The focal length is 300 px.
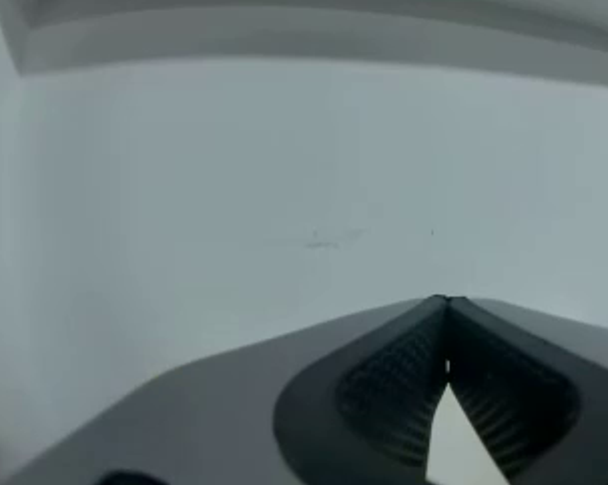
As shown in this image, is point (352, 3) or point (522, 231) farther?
point (522, 231)

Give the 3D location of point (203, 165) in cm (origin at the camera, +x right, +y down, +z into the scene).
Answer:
(-15.1, -10.6, 46.5)

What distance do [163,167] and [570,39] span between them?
31.97 inches

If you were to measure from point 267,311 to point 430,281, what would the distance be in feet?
0.833

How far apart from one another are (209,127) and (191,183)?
0.085 metres

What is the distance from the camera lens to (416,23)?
39.3cm

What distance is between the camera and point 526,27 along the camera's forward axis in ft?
1.206

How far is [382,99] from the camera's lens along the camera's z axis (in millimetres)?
425

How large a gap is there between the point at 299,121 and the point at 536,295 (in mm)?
523

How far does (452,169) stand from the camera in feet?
1.427

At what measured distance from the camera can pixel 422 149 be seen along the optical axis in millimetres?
434

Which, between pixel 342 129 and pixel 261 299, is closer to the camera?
pixel 342 129

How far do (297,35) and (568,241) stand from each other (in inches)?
24.73

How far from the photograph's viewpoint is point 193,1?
42.1cm

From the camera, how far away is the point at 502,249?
1.485ft

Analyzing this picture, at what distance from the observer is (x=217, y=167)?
1.521ft

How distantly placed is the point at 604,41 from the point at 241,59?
2.593ft

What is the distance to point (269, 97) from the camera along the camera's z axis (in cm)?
43.9

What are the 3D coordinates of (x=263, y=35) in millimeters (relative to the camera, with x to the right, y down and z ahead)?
(-86, -309, 423)

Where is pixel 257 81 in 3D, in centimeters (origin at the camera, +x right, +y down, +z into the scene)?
(-8.4, -23.3, 43.6)
